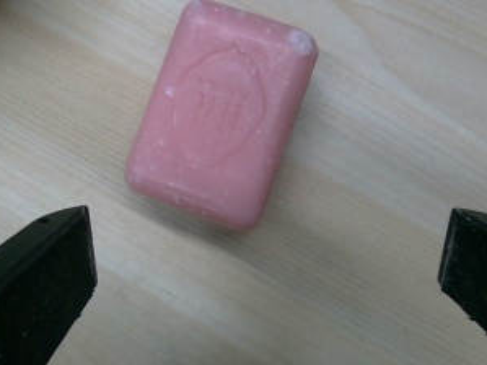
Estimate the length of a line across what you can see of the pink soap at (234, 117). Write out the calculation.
Actual size ≈ 5.1 cm
Opposite edges: (153, 88), (287, 137)
Size in the image = √((287 - 153)² + (137 - 88)²) = 143 px
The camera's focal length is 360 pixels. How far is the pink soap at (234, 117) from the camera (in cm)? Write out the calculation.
Depth = focal length · actual size / size in the image = 360 · 5.1 / 143 = 12.8 cm
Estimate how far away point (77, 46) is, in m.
0.16
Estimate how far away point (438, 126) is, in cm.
14.7
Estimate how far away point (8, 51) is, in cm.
16.1
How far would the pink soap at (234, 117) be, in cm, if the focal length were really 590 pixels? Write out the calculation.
Depth = focal length · actual size / size in the image = 590 · 5.1 / 143 = 21.0 cm
